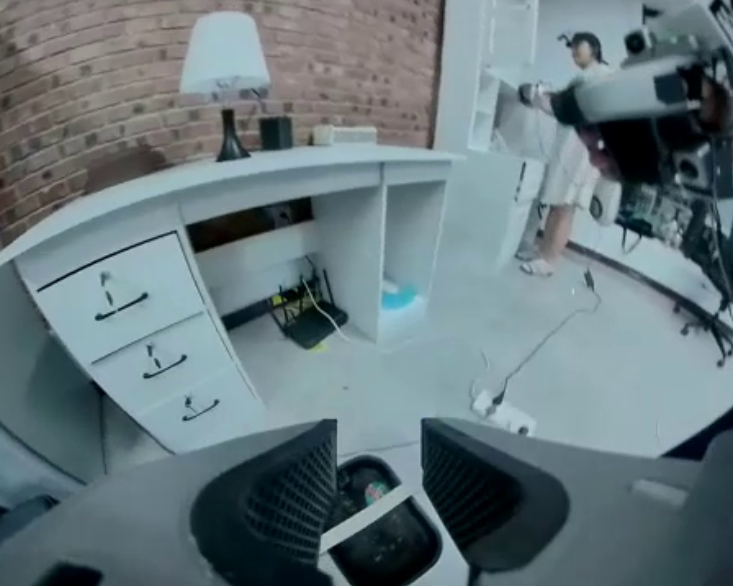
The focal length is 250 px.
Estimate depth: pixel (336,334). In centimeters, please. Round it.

I'd estimate 110 centimeters.

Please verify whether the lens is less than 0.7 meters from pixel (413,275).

Nope.

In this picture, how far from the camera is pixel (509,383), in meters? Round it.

Looks like 0.84 meters.

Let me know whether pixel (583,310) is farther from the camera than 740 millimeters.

Yep.

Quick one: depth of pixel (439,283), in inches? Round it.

Estimated at 57 inches.

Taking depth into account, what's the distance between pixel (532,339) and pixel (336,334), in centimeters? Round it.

They're about 94 centimeters apart.

